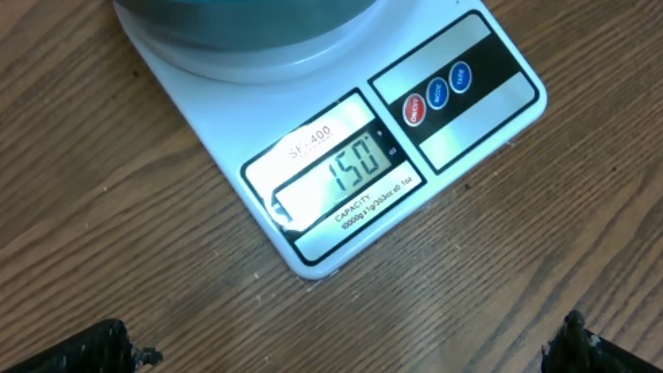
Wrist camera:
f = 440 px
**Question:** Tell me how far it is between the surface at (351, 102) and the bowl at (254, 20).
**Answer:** 0.072 meters.

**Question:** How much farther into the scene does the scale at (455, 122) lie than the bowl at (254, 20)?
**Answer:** 0.062 meters.

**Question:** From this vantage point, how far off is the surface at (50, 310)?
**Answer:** 0.209 meters.

